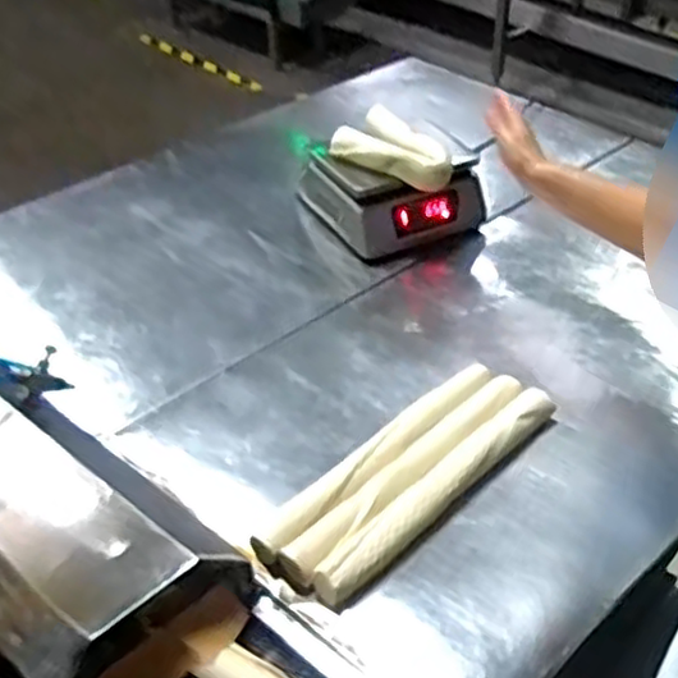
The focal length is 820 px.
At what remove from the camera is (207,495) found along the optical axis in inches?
37.68

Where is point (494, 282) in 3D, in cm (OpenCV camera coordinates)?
(27.2, -9.5, 143.9)

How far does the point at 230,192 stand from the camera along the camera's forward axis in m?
1.535

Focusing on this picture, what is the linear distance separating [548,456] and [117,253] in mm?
771

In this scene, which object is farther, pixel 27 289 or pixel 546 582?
pixel 27 289

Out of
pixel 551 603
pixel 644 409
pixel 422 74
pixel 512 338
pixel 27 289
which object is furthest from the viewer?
pixel 422 74

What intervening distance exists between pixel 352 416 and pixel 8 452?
1.307ft

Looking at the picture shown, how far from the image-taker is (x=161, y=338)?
47.65 inches

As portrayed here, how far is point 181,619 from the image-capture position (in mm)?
728

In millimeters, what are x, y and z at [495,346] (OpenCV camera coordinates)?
(225, 11, 1171)

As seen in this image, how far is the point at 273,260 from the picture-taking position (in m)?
1.381

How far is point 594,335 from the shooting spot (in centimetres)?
121.0

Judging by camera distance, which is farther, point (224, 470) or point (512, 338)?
point (512, 338)

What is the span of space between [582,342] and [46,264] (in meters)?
0.839

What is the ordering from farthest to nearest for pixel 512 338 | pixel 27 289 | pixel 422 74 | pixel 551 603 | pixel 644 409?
1. pixel 422 74
2. pixel 27 289
3. pixel 512 338
4. pixel 644 409
5. pixel 551 603

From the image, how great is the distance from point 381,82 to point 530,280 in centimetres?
65.8

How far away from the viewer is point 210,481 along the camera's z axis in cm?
97.4

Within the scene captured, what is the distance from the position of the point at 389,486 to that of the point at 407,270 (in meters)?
0.511

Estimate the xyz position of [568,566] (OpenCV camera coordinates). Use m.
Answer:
(0.251, 0.246, 0.848)

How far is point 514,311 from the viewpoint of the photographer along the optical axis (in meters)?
1.259

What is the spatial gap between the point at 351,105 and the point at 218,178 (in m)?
0.389

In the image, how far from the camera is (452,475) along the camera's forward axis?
915mm

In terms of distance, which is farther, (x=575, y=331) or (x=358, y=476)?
(x=575, y=331)
